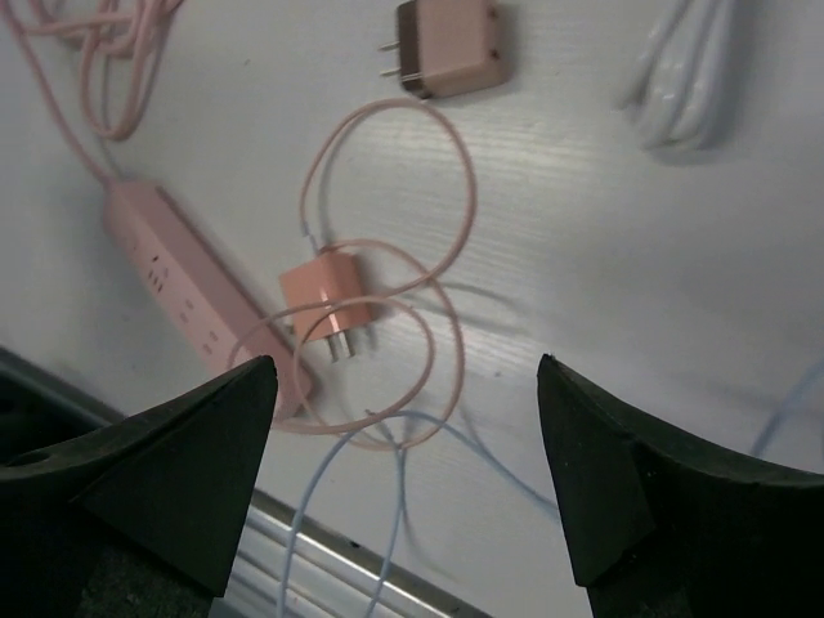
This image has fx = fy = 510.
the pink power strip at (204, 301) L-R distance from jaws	132 millimetres left
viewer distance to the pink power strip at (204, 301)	315 millimetres
